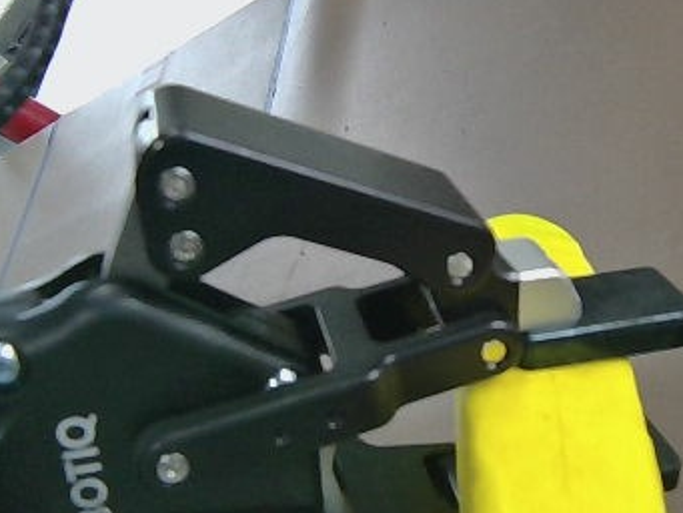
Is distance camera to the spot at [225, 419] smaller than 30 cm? Yes
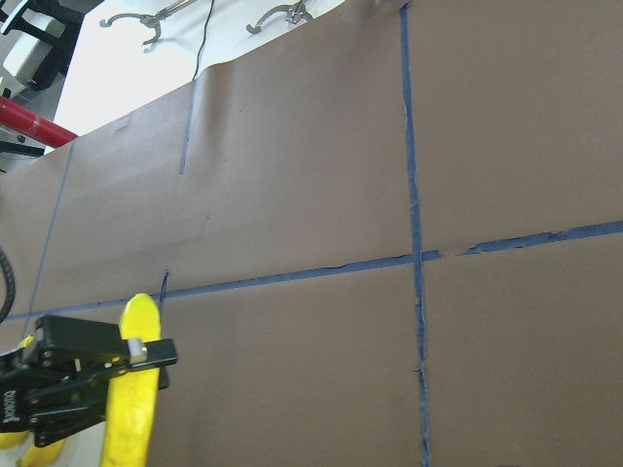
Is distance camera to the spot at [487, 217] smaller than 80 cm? Yes
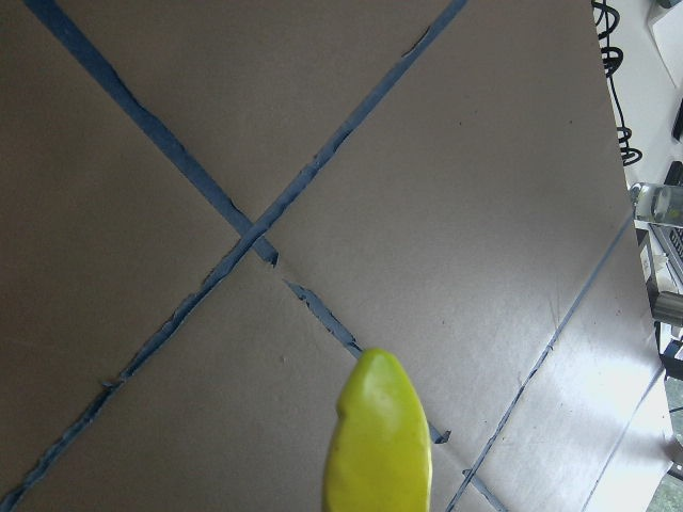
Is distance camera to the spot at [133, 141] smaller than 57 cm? Yes
